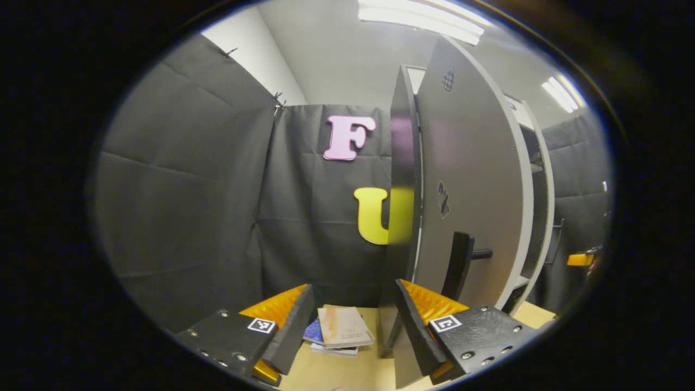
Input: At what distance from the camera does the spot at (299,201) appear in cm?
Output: About 92 cm
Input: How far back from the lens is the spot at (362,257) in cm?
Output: About 89 cm
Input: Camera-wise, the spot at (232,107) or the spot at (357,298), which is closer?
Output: The spot at (232,107)
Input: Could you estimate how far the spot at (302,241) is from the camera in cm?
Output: About 88 cm
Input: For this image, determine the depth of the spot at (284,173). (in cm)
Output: About 94 cm
